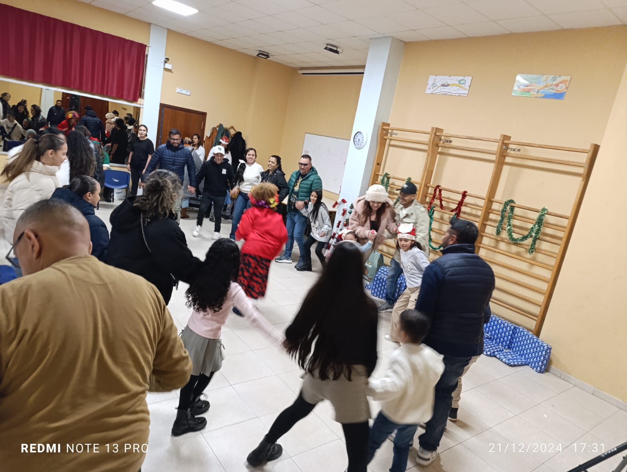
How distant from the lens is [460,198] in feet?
17.3

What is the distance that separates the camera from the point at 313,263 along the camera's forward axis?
6.17m

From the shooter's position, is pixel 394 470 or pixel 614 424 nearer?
pixel 394 470

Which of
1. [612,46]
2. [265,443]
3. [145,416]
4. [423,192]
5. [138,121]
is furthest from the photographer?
[138,121]

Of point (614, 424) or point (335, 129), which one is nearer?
point (614, 424)

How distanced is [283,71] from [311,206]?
5.34 m

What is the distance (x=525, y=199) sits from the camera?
4.60 meters

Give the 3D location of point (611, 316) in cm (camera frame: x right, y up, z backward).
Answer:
(277, -75, -369)

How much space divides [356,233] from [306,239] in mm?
1707

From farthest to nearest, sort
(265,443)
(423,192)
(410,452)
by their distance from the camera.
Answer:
(423,192), (410,452), (265,443)

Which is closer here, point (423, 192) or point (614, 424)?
point (614, 424)

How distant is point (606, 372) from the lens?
371 centimetres

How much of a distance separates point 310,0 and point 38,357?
5026mm

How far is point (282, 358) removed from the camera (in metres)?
3.30

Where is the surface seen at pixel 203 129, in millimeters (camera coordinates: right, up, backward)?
(-2450, 2372, -8812)

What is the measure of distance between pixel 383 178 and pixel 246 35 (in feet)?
12.3

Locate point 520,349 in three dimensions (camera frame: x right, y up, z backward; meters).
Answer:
(2.21, -1.21, -4.23)

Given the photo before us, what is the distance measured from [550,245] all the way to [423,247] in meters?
1.44

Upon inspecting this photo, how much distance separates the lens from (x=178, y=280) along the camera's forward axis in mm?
2436

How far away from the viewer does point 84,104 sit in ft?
24.4

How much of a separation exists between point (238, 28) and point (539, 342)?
6448 mm

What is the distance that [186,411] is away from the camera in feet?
7.30

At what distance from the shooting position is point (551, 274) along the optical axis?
4172mm
